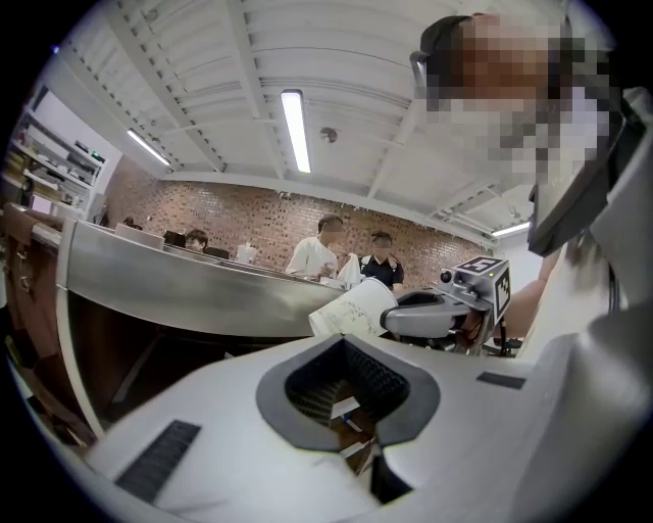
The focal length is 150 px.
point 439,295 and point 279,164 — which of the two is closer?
point 439,295

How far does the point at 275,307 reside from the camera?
0.613ft

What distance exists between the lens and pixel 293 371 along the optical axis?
6.3cm

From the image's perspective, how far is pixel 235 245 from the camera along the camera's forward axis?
85.40 inches

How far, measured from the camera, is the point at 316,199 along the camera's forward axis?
2454mm

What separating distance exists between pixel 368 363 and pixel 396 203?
9.661 feet

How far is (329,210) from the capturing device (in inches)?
96.71

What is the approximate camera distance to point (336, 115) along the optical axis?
4.293 ft

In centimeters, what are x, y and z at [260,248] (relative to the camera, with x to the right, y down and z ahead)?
(-111.1, -15.9, 222.0)

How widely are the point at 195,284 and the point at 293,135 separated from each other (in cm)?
177.6

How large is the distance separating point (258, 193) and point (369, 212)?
1.919 metres

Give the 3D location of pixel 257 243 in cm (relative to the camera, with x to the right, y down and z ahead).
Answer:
(-116.7, -23.9, 222.3)

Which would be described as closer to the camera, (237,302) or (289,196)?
(237,302)

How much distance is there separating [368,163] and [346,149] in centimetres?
38.7

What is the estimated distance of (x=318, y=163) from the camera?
85.77 inches

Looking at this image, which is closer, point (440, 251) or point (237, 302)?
point (237, 302)

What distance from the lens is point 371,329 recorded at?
0.150 metres

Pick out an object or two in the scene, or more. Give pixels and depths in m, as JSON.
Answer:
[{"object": "cup", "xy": [351, 307], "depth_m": 0.159}]
